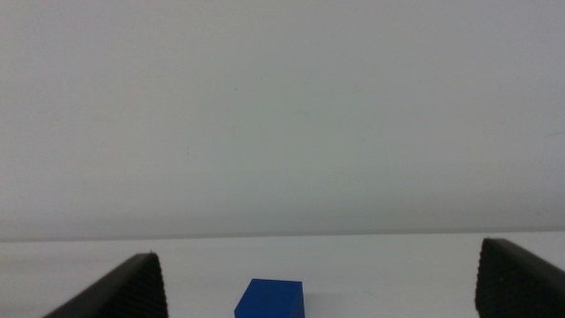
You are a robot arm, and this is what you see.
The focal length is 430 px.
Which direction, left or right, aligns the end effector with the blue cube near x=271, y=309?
In the photo, the blue cube near x=271, y=309 is found to the left of the gripper.

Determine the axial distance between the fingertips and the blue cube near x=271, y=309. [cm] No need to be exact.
The remaining forward travel before the fingers are even with the blue cube near x=271, y=309 is 21 centimeters.

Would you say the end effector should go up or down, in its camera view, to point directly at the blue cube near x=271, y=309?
In image space, the end effector points at the blue cube near x=271, y=309 after moving down.

